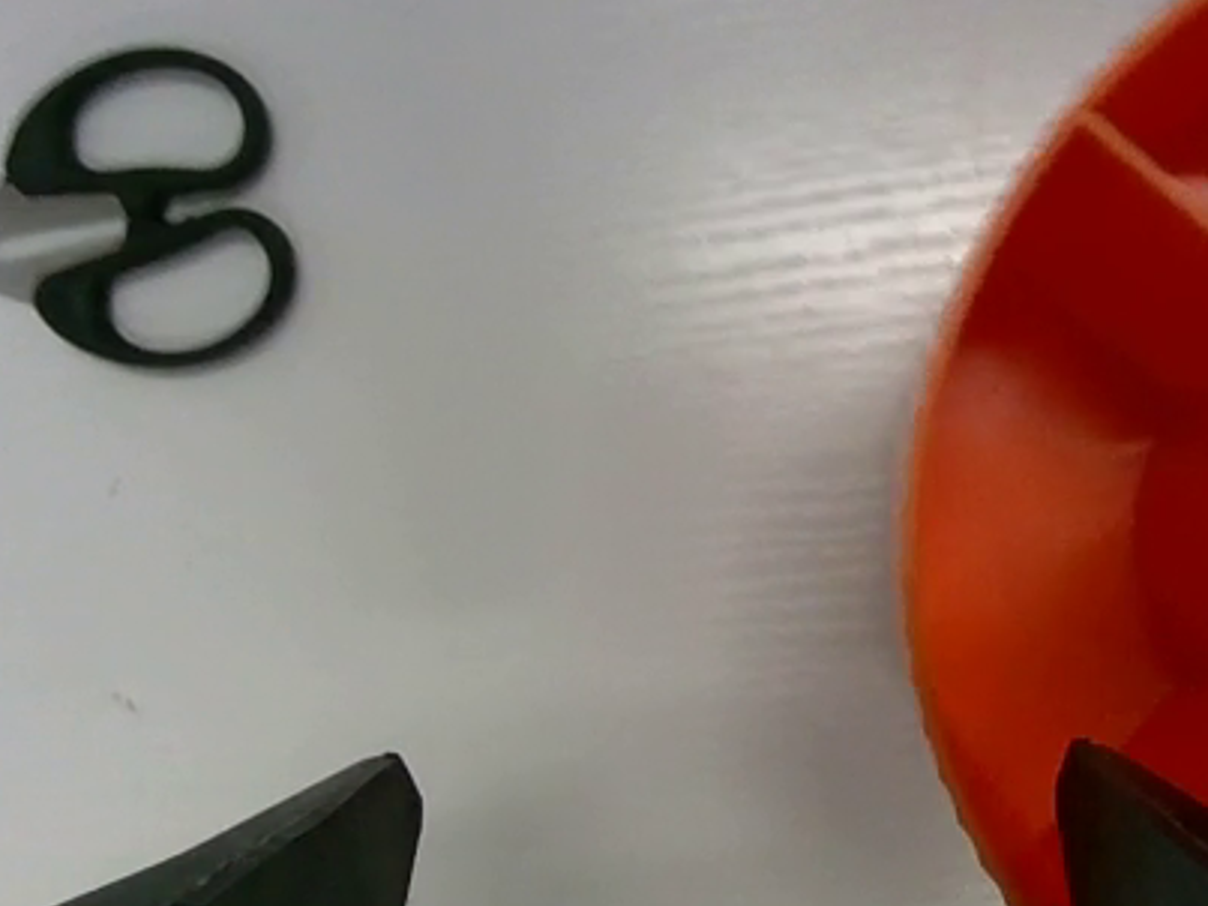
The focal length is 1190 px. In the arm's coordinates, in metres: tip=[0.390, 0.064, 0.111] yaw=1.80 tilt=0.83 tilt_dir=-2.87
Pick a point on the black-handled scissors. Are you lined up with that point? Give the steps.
Black-handled scissors: pixel (46, 193)
Where the gripper would land if lowered vertically: (771, 704)
Gap right in the image ≈ -0.136 m
Gap up in the image ≈ 0.099 m
Image right, in the arm's axes = (cos(yaw), sin(yaw)) = (cos(1.80), sin(1.80)) = (-0.227, 0.974)
Image up, in the arm's axes = (-sin(yaw), cos(yaw)) = (-0.974, -0.227)
Move = gap right × image right + gap up × image up = -0.136 × (-0.227, 0.974) + 0.099 × (-0.974, -0.227) = (-0.066, -0.155) m
Goal = tip + move = (0.390, 0.064) + (-0.066, -0.155) = (0.324, -0.091) m
Length of the move = √((-0.066)² + (-0.155)²) = 0.168 m
Lined up (within 0.02 m)? 0.168 ≥ 0.02, so no
